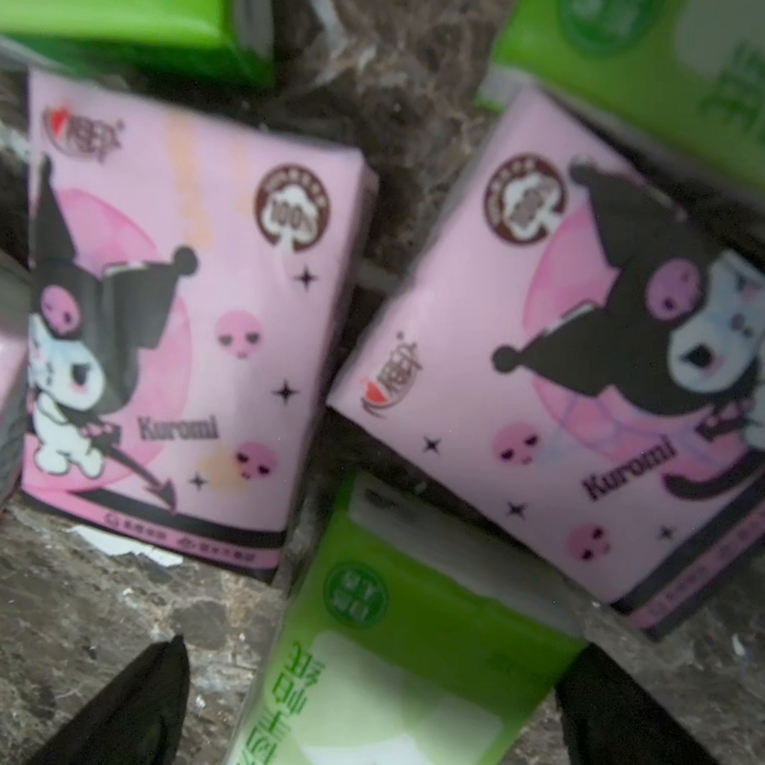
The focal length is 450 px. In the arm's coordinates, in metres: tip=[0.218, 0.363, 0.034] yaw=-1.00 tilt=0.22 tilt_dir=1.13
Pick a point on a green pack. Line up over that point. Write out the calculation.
Green pack: pixel (390, 684)
Going straight down, the gripper lands at: (369, 657)
Error right in the picture ~ 0.006 m
Error up in the picture ~ 0.002 m
Picture right, in the arm's axes = (cos(yaw), sin(yaw)) = (cos(-1.00), sin(-1.00)) = (0.540, -0.841)
Picture up, in the arm's axes = (-sin(yaw), cos(yaw)) = (0.841, 0.540)
Move = error right * picture right + error up * picture up = 0.006 * (0.540, -0.841) + 0.002 * (0.841, 0.540) = (0.005, -0.004) m
New position = tip + move = (0.218, 0.363) + (0.005, -0.004) = (0.223, 0.359) m
Length of the move = sqrt(0.005**2 + (-0.004)**2) = 0.006 m
Lined up before moving (within 0.02 m)? 0.006 < 0.02, so yes
